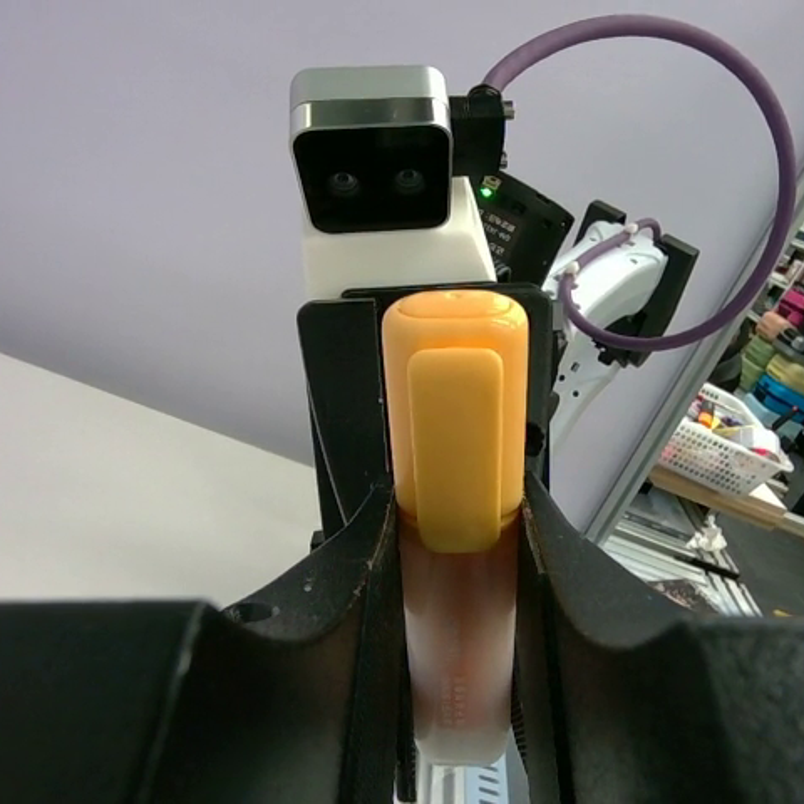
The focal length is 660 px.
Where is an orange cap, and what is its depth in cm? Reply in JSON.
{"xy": [454, 344], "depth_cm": 10.7}
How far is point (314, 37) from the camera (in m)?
0.72
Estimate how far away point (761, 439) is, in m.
1.12
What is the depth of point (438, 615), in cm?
13.1
